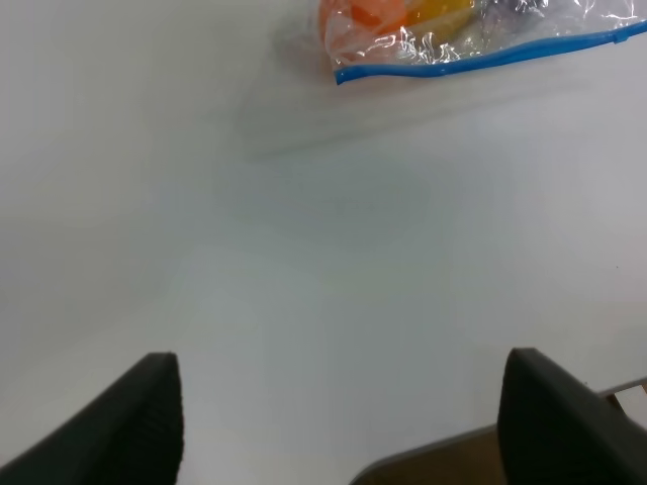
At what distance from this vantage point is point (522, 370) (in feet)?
0.366

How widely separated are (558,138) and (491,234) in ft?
0.427

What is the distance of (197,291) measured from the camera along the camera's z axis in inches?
16.56

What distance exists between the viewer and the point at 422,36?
0.600m

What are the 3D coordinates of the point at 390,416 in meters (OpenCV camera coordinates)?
(0.037, 0.103, 0.372)

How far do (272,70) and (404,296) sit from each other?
0.878 feet

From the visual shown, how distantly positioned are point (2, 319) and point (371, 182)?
27.9 cm

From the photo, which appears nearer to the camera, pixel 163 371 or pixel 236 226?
pixel 163 371

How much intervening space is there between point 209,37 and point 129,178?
192 millimetres

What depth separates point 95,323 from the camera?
403mm

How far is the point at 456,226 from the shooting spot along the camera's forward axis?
46.5 cm

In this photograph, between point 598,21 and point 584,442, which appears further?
point 598,21

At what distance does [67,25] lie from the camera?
1.963 feet

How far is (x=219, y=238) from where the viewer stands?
1.473ft

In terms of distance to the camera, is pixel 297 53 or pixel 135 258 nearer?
pixel 135 258

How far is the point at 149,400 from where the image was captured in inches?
4.06

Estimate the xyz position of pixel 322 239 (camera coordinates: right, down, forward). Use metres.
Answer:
(-0.004, -0.005, 0.452)

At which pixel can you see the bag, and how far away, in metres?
(476, 36), 0.611 metres
